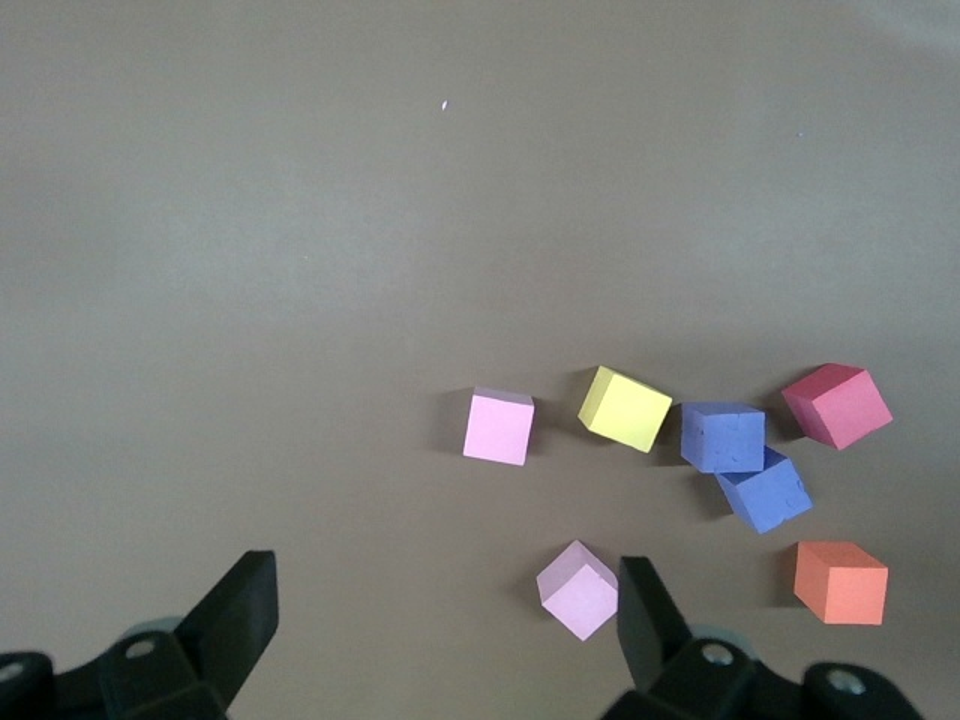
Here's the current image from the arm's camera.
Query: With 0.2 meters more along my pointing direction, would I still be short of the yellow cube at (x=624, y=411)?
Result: Yes
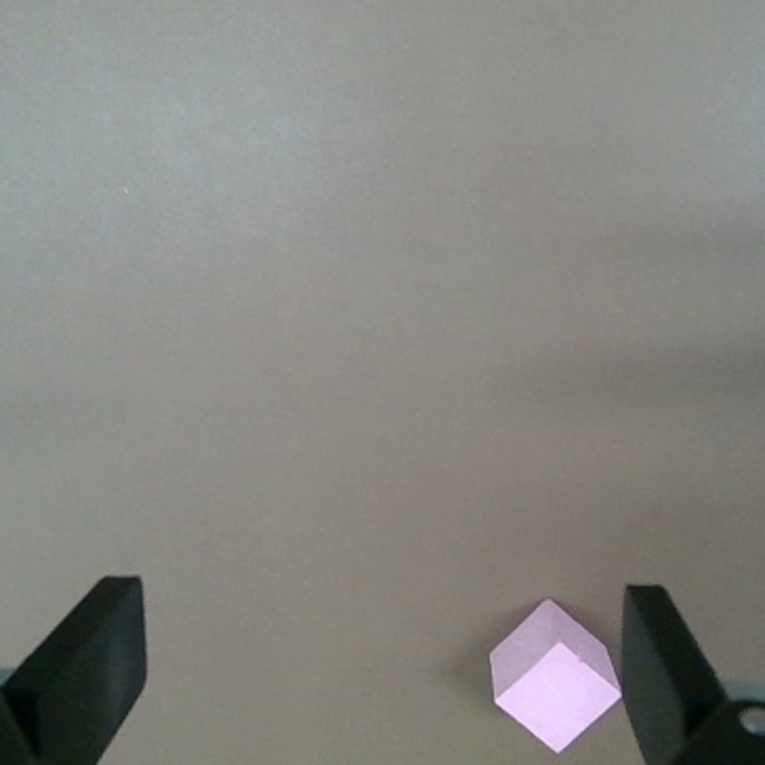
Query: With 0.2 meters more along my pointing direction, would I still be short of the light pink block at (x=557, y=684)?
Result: Yes
